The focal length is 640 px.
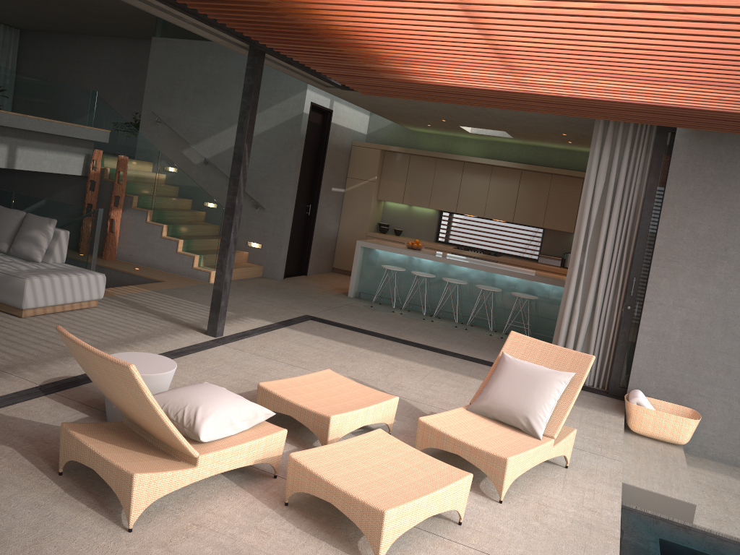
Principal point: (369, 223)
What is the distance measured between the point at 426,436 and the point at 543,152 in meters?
8.18

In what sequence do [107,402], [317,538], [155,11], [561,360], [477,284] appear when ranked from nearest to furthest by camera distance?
[317,538], [107,402], [561,360], [155,11], [477,284]

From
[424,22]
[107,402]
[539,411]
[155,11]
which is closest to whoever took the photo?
[424,22]

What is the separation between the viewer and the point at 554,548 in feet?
11.4

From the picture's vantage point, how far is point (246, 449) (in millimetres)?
3520

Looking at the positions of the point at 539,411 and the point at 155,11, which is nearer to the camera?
the point at 539,411

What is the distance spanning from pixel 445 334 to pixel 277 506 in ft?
17.1

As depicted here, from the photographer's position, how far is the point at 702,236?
6.22 meters

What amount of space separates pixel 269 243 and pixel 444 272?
9.74 ft

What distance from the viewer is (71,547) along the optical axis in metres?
2.83

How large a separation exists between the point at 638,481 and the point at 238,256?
7074 mm

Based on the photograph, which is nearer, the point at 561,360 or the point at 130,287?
the point at 561,360

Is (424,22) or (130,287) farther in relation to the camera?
(130,287)

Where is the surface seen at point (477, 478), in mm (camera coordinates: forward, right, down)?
(4208, 707, 1679)

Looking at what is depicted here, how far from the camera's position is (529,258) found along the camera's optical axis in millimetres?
11695

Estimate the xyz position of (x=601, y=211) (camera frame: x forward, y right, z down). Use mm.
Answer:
(7075, 2566, -139)

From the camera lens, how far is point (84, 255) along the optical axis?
24.7 ft

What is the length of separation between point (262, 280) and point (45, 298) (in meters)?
4.27

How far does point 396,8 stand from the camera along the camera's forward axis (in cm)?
361

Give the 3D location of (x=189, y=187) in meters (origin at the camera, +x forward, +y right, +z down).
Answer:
(9.56, -2.70, -0.54)

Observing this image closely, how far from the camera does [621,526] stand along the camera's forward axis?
14.9 feet

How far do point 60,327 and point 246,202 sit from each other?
7555mm

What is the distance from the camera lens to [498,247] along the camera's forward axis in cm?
1194
